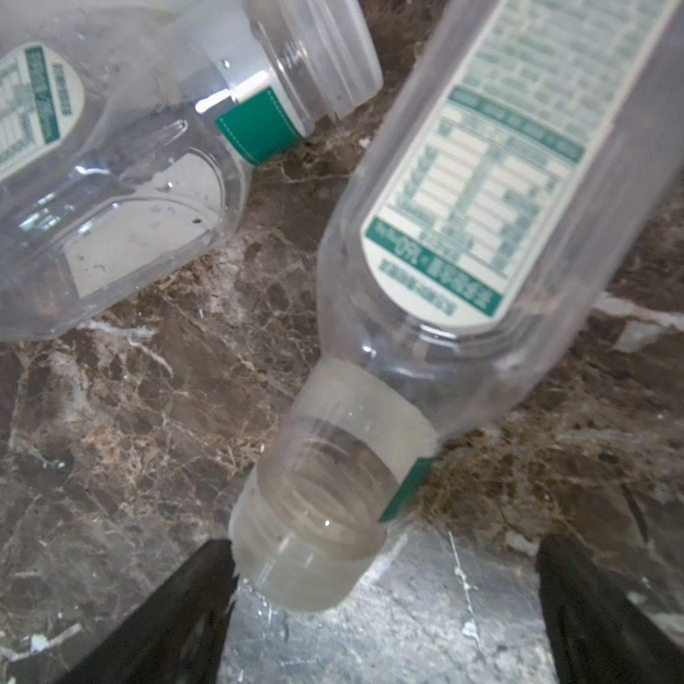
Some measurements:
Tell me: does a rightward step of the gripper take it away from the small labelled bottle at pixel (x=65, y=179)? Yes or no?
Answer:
yes
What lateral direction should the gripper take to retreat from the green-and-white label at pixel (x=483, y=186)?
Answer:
left
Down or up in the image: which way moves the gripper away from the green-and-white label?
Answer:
down
